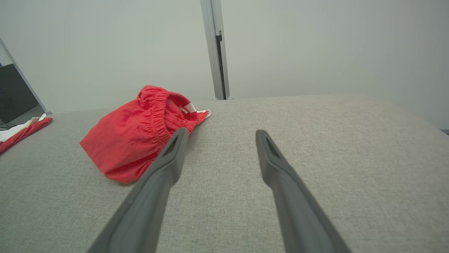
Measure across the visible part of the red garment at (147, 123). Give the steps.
Real size ≈ 15.2 cm
Edges: (98, 167), (181, 94)
Size in pixels = sqrt((181 - 98)^2 + (167 - 94)^2) = 111 px
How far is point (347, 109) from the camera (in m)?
0.327
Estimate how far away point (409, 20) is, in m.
0.500
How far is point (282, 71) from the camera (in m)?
0.649
